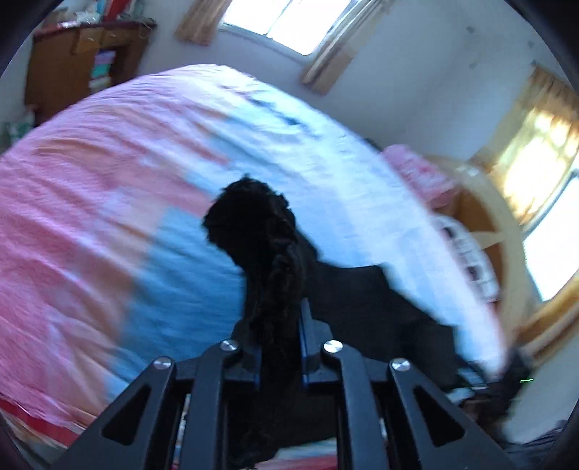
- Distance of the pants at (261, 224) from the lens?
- Depth: 11.0 cm.
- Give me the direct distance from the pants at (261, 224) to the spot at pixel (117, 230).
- I get 15.0 cm.
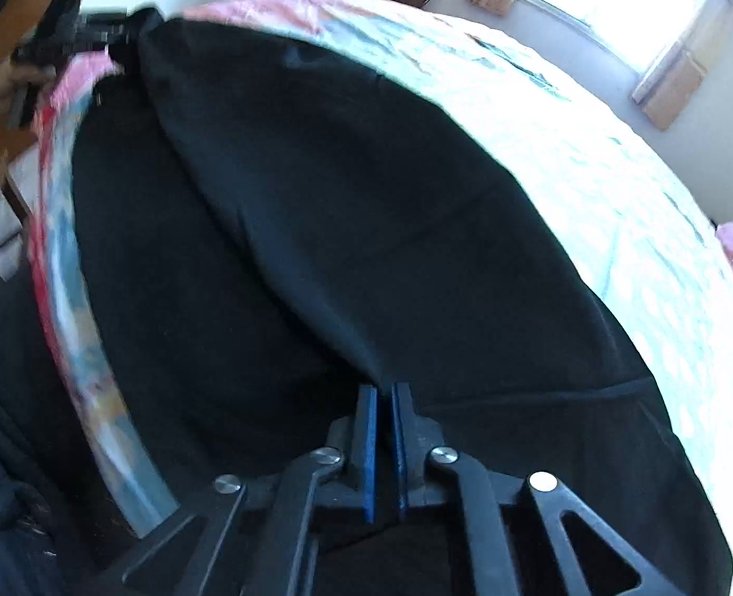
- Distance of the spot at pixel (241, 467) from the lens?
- Depth: 9.5 cm.
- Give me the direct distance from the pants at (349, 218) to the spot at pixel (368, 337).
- I get 6.3 cm.
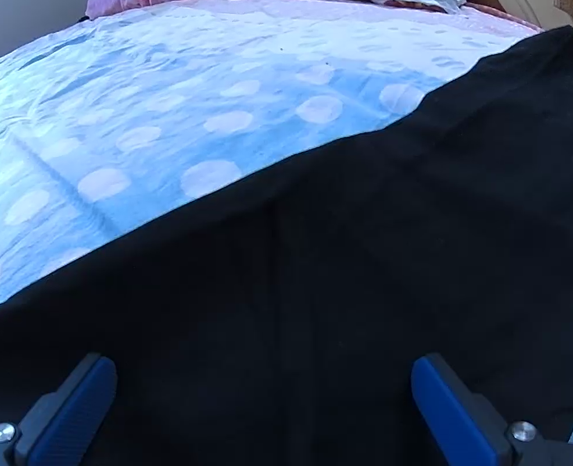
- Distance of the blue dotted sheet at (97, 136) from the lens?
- Depth: 22.1 cm.
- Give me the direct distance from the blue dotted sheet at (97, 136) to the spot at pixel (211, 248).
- I get 16.3 cm.
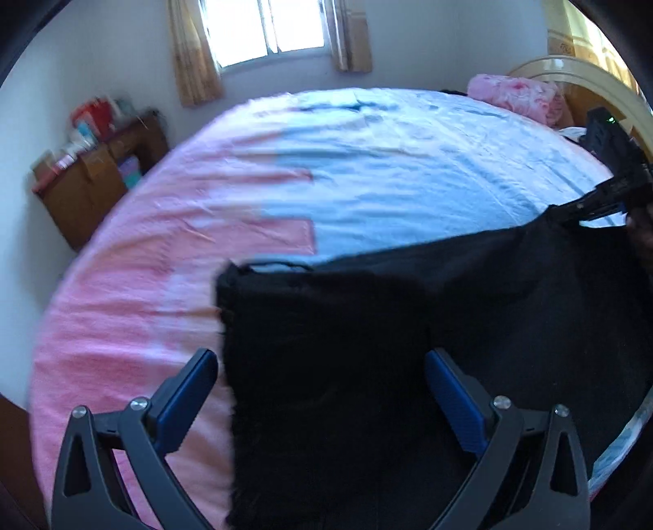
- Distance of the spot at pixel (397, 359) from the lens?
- Depth: 10.2 cm.
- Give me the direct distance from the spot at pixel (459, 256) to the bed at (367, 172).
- I get 18.3 cm.
